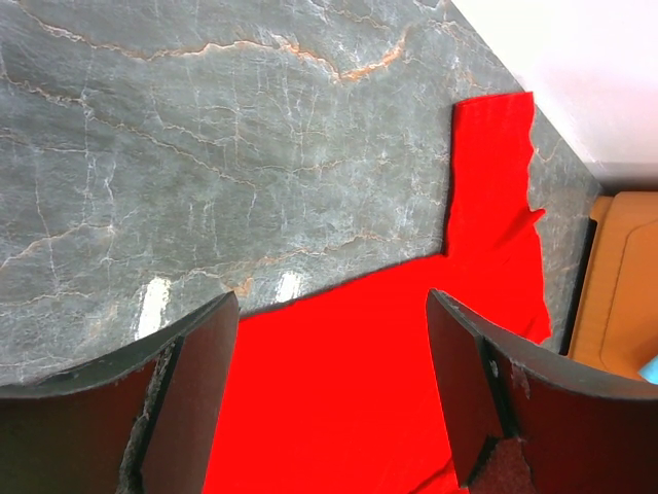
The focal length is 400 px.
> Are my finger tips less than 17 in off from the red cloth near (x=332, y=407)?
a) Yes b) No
a) Yes
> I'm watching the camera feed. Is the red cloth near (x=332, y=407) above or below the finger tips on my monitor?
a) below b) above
a) below
